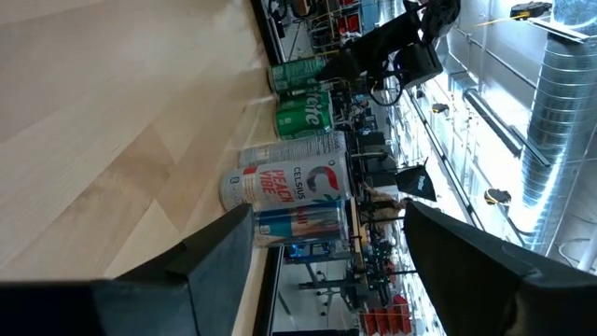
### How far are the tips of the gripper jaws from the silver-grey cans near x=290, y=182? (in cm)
23.7 cm

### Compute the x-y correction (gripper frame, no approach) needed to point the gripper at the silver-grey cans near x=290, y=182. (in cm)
1.4 cm to the left and 8.1 cm down

